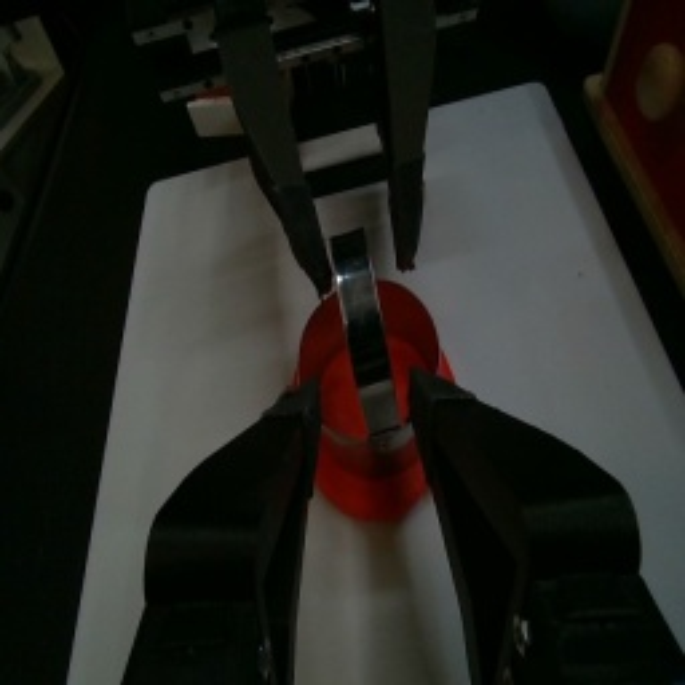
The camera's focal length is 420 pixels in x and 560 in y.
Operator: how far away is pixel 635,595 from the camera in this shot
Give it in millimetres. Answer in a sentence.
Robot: From where the picture was taken, pixel 635,595 is about 69 millimetres away.
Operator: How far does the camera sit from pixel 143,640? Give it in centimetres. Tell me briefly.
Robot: Pixel 143,640 sits 6.7 centimetres from the camera.
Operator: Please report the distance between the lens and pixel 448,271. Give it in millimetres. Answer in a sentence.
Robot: In this image, the depth of pixel 448,271 is roughly 222 millimetres.
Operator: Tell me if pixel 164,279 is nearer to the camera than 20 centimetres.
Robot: Nope.
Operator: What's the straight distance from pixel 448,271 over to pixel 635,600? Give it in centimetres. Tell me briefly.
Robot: Between pixel 448,271 and pixel 635,600, the distance is 16.5 centimetres.
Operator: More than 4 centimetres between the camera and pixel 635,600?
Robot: Yep.
